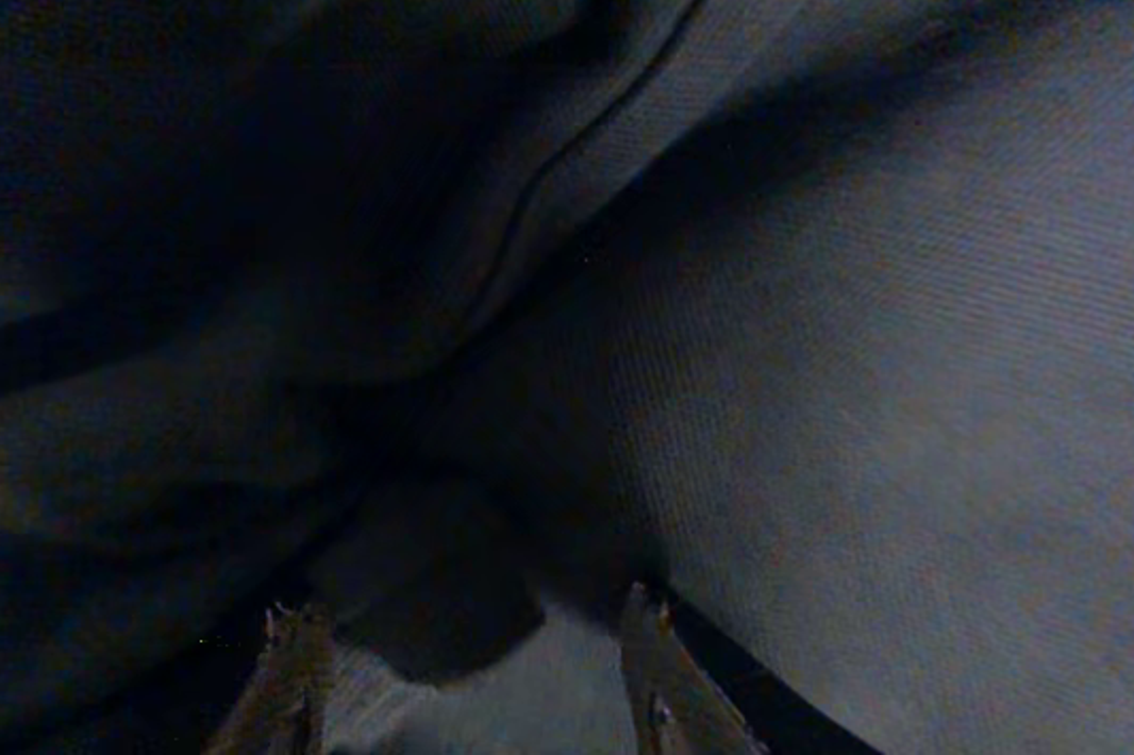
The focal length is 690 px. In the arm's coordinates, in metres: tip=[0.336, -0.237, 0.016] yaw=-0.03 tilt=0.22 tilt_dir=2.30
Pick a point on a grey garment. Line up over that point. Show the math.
Grey garment: at (839, 343)
Going straight down, the gripper lands at: (480, 577)
Offset right in the image ≈ 0.045 m
Offset up in the image ≈ 0.039 m
Image right, in the arm's axes = (cos(yaw), sin(yaw)) = (cos(-0.03), sin(-0.03)) = (1.000, -0.030)
Image up, in the arm's axes = (-sin(yaw), cos(yaw)) = (0.030, 1.000)
Move = offset right × image right + offset up × image up = 0.045 × (1.000, -0.030) + 0.039 × (0.030, 1.000) = (0.046, 0.038) m
Target = tip + move = (0.336, -0.237) + (0.046, 0.038) = (0.382, -0.199) m
Distance to move = √(0.046² + 0.038²) = 0.060 m
Lined up before the move (within 0.02 m)? 0.060 ≥ 0.02, so no
